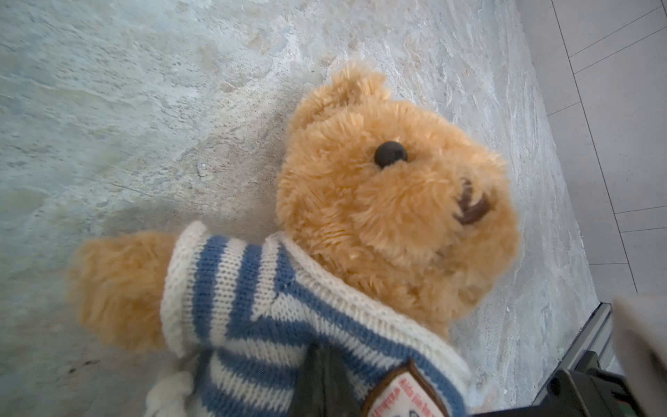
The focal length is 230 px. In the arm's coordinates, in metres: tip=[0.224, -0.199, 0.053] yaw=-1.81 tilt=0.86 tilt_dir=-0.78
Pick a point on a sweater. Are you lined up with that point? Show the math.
Sweater: pixel (253, 300)
Where the gripper would land if lowered vertically: (275, 334)
Error right in the picture ≈ -0.029 m
Error up in the picture ≈ 0.021 m
Picture right, in the arm's axes = (cos(yaw), sin(yaw)) = (cos(-1.81), sin(-1.81)) = (-0.237, -0.972)
Picture up, in the arm's axes = (-sin(yaw), cos(yaw)) = (0.972, -0.237)
Move = error right × picture right + error up × picture up = -0.029 × (-0.237, -0.972) + 0.021 × (0.972, -0.237) = (0.027, 0.023) m
New position = tip + move = (0.224, -0.199) + (0.027, 0.023) = (0.251, -0.176) m
Distance to move = √(0.027² + 0.023²) = 0.035 m
Lined up (within 0.02 m)? 0.035 ≥ 0.02, so no
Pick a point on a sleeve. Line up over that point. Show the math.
Sleeve: pixel (187, 285)
Where the gripper would land if lowered vertically: (275, 334)
Error right in the picture ≈ -0.050 m
Error up in the picture ≈ 0.026 m
Picture right, in the arm's axes = (cos(yaw), sin(yaw)) = (cos(-1.81), sin(-1.81)) = (-0.237, -0.972)
Picture up, in the arm's axes = (-sin(yaw), cos(yaw)) = (0.972, -0.237)
Move = error right × picture right + error up × picture up = -0.050 × (-0.237, -0.972) + 0.026 × (0.972, -0.237) = (0.037, 0.042) m
New position = tip + move = (0.224, -0.199) + (0.037, 0.042) = (0.261, -0.157) m
Distance to move = √(0.037² + 0.042²) = 0.056 m
Lined up before the move (within 0.02 m)? 0.056 ≥ 0.02, so no
